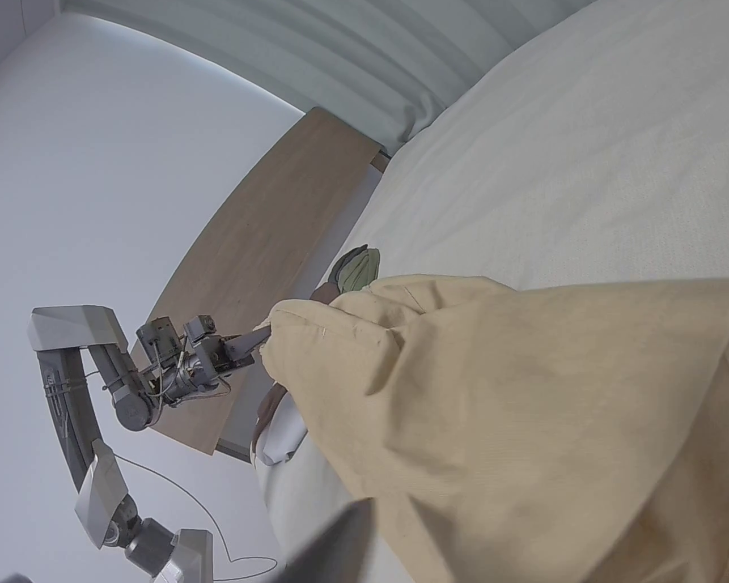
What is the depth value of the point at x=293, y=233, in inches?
It's 46.0 in away.

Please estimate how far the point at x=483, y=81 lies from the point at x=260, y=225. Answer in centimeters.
Close to 94.0 cm.

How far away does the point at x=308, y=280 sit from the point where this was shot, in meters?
Its depth is about 1.176 m.

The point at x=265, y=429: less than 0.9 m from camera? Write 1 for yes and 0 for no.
1

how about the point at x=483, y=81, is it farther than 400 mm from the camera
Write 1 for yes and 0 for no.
1

